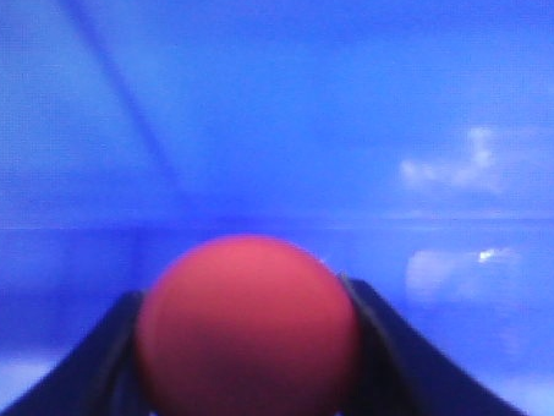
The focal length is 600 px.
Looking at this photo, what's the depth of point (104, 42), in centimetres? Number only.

10.0

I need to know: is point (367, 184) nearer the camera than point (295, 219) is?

Yes.

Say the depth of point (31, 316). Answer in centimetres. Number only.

17.8

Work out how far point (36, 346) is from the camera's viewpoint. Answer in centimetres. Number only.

17.5

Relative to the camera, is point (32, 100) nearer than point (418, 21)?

No.

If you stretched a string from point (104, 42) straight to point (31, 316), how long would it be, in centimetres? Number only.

10.8

